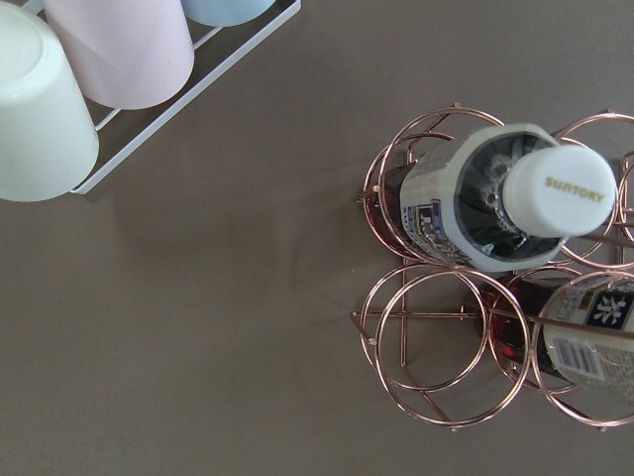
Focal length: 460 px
quick check: the basket at x=400, y=314 or point x=489, y=228 closer to cam?

point x=489, y=228

Please tell me the depth of point x=450, y=409 as seen from the camera. Answer in cm. Just the number.

37

Depth reading at point x=272, y=26 in cm? Just the number.

35

